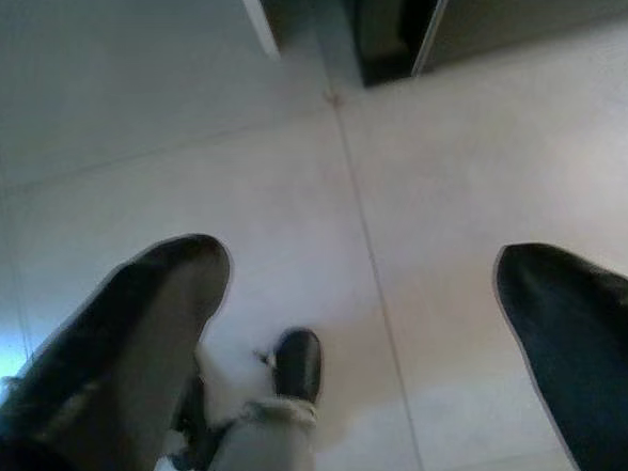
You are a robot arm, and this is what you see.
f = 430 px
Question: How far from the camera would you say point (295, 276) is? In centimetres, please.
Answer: 65.9

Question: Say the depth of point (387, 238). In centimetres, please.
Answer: 64.7

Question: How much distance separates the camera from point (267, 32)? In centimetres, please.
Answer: 60.5

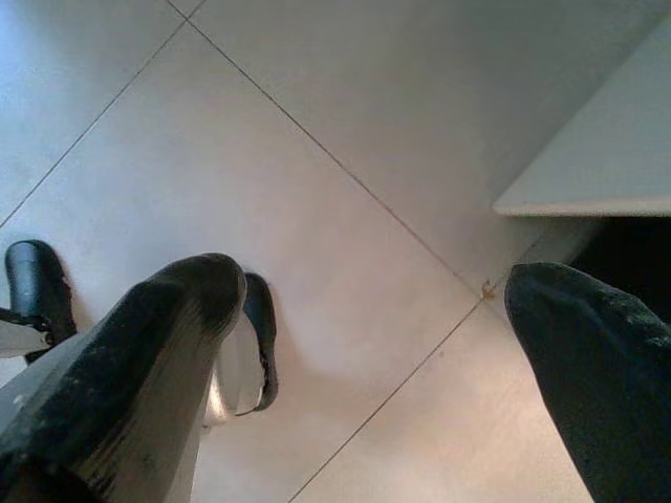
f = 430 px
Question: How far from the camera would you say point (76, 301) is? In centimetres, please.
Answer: 58.4

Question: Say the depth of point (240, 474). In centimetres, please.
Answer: 61.7

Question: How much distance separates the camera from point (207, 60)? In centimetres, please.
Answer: 56.4

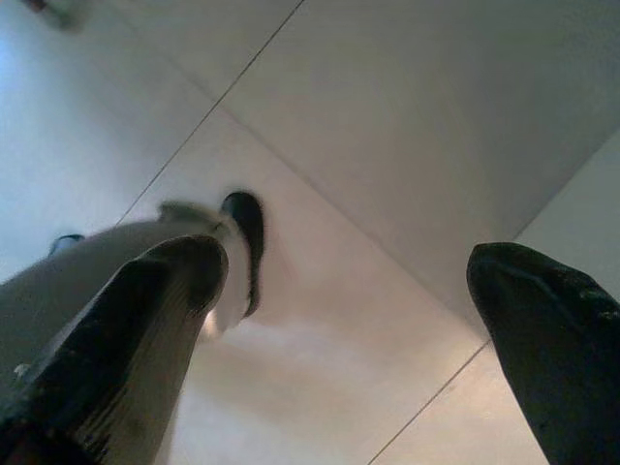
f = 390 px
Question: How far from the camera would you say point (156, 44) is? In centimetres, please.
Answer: 54.0

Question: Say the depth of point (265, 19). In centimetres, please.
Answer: 53.6

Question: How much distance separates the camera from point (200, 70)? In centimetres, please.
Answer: 54.5

